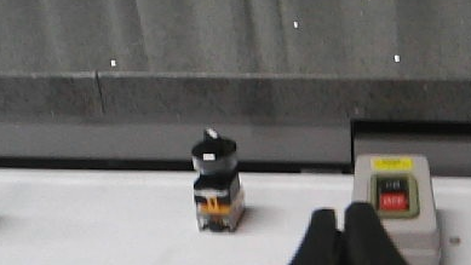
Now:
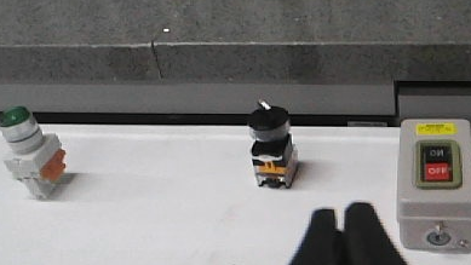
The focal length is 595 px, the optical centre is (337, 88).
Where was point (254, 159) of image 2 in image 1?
[197, 196]
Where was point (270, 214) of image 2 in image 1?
[210, 255]
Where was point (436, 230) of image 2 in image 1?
out of view
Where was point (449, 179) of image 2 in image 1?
[406, 209]
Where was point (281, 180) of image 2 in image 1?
[225, 224]
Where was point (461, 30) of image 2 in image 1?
[419, 70]
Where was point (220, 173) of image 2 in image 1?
[159, 215]
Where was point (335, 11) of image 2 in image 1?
[292, 53]
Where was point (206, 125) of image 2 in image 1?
[148, 170]
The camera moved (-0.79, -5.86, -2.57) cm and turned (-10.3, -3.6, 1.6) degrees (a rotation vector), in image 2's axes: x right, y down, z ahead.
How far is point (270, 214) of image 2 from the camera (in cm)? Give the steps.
Match in image 1: (210, 255)
Lens distortion: small
Without the rotation = (210, 255) rotated by (10.3, 3.6, -1.6) degrees = (255, 146)
Parallax in y = 146 − 214 = -68 px
Pixels from centre = 146 − 88 = 58 px
Depth = (focal length × move down − pixels from centre × move ahead) / parallax = (595 × (-5.86) − 58 × (-2.57)) / (-68) = (-3486.7 − (-149.06)) / (-68) = -3337.64 / (-68) = 49.1 cm
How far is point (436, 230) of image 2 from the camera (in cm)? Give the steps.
Match in image 1: out of view, so can't triangulate
Depth by eye ≈ 41.9 cm
